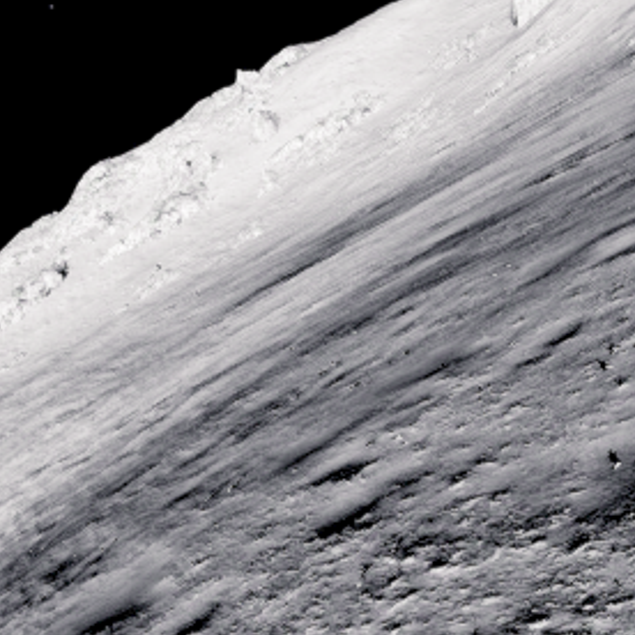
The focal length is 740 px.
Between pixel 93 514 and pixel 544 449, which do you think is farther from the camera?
pixel 93 514

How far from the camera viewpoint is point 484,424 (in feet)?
20.0

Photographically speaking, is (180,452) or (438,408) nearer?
(438,408)

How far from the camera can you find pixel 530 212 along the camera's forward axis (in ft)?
47.0

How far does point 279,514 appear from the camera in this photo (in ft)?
20.9

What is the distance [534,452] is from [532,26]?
57393 mm

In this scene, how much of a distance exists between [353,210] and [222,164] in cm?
3100

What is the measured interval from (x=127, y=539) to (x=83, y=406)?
24986 mm

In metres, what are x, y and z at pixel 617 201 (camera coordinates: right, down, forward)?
(3.98, -1.52, 11.40)

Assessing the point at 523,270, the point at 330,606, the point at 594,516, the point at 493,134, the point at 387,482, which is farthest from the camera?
the point at 493,134

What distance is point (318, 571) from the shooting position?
16.2 feet

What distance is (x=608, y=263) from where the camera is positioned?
854 centimetres

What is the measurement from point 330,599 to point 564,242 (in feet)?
23.8

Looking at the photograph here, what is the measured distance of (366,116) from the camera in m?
63.4

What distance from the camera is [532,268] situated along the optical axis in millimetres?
10158

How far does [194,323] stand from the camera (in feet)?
117

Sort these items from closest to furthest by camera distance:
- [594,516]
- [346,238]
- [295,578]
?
[594,516] → [295,578] → [346,238]

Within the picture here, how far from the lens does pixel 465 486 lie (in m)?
5.16

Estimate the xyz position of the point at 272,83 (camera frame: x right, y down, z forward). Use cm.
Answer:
(-539, -2394, 7987)

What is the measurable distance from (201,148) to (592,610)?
78.8 metres

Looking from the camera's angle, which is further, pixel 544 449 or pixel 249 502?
pixel 249 502

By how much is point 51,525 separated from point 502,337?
10.2 metres

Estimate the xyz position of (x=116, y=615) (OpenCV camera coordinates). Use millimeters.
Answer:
(-1777, 2642, 6083)
